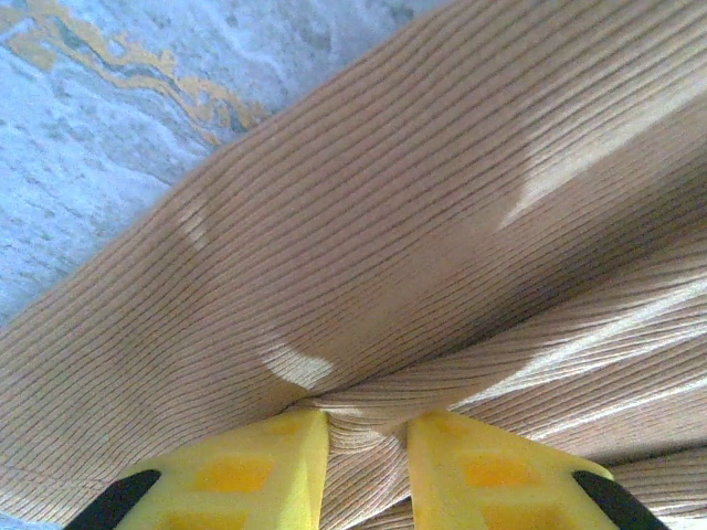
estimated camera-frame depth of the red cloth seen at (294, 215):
Can't see any red cloth
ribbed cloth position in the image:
(387, 221)
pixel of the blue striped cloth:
No blue striped cloth in view
